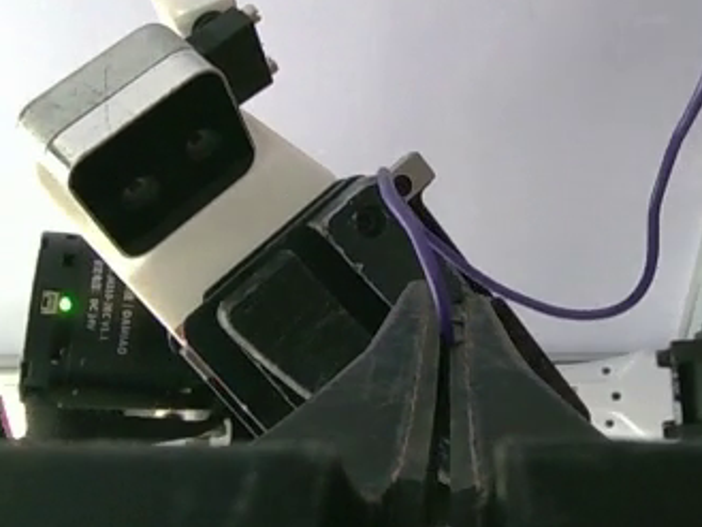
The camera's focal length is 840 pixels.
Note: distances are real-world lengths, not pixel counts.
The straight-line distance between the spot at pixel (378, 80) and the spot at pixel (342, 152) is 8.5 cm.
The straight-line distance between the spot at pixel (681, 259) and the spot at pixel (167, 404) is 72.2 cm.
The straight-line distance between the spot at pixel (685, 30) and the spot at pixel (338, 272) is 64.0 cm.
The estimated depth of the spot at pixel (338, 272) from the camera is 20.1 cm.
The spot at pixel (342, 152) lies at roughly 81.6 cm from the camera.
In terms of distance to the camera, between the spot at pixel (378, 80) and the spot at pixel (167, 404) the larger belongs to the spot at pixel (378, 80).
